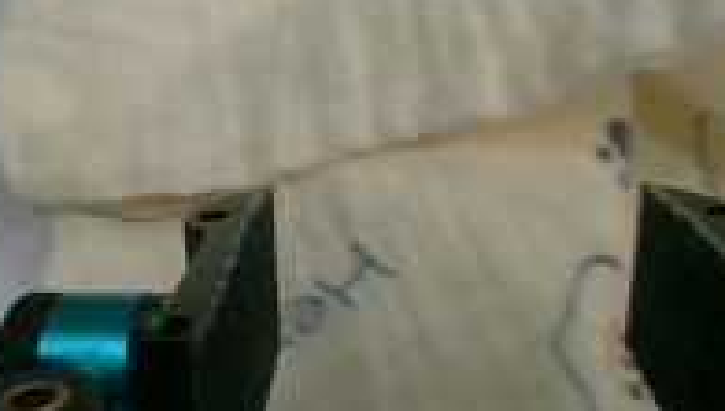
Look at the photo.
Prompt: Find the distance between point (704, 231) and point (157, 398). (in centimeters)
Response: 5.7

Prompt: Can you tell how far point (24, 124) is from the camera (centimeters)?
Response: 15.7

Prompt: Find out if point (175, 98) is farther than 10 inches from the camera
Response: No.

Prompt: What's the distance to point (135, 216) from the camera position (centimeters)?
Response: 14.4

